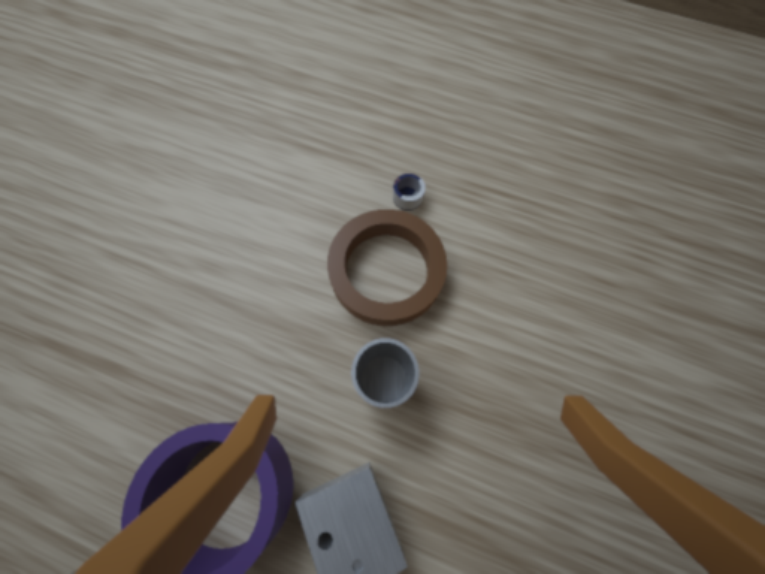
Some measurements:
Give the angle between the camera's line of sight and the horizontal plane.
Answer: 70 deg
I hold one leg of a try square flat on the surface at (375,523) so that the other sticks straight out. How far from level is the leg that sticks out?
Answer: 90 deg
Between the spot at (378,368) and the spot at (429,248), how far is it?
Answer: 11.4 cm
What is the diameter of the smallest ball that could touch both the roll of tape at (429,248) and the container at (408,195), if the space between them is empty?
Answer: 1.5 cm
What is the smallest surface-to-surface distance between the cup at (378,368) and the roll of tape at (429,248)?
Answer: 2.3 cm
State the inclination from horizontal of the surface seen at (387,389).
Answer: 1 deg
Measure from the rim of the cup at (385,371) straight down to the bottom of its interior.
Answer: 5.1 cm
